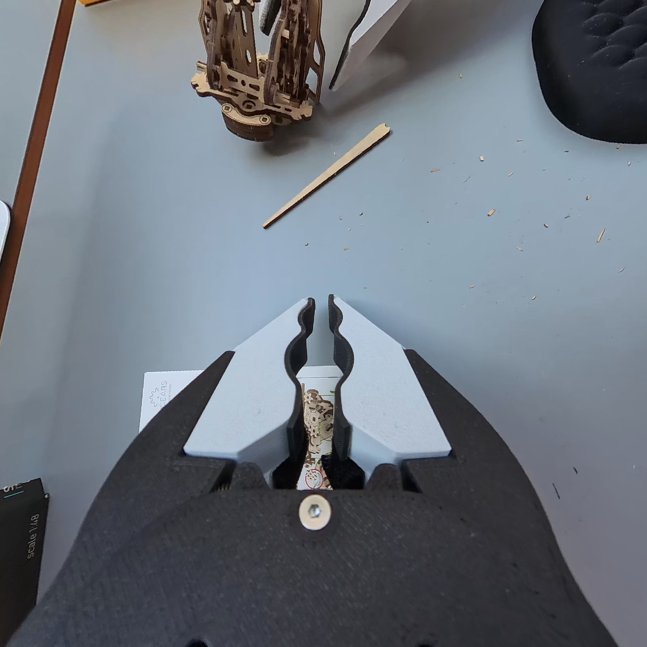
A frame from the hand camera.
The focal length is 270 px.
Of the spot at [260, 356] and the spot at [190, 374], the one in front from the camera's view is the spot at [260, 356].
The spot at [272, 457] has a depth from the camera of 70 mm.
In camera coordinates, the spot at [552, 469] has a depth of 127 mm.
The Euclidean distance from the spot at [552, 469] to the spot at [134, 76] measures 408 mm.
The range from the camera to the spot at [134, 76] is 237 mm.
